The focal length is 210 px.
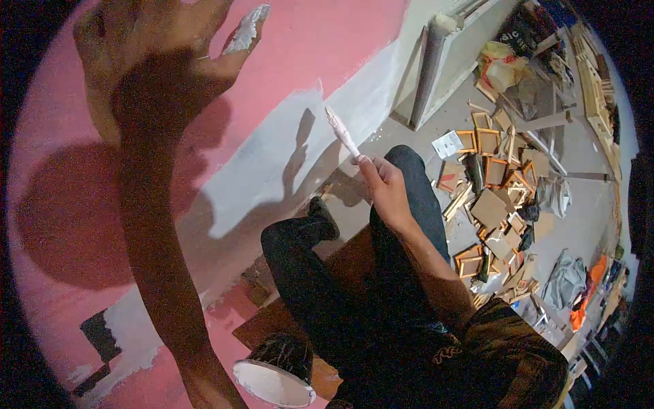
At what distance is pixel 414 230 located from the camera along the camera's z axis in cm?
28.9

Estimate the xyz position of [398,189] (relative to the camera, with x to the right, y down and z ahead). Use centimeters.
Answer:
(10.5, -2.4, 28.7)

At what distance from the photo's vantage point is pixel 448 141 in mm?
1129

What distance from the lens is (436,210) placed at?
1.453ft

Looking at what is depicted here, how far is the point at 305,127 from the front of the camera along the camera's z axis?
1.335ft

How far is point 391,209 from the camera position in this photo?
0.919 ft

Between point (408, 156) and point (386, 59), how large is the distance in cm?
24.8

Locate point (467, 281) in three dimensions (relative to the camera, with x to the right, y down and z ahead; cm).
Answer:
(105.2, 55.8, 121.4)

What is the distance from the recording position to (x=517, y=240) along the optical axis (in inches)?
41.56

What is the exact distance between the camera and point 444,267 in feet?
0.982

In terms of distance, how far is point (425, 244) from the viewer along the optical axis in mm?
293

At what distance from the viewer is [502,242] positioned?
3.528 ft

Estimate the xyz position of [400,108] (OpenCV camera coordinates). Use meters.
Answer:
(0.427, -0.554, 1.048)
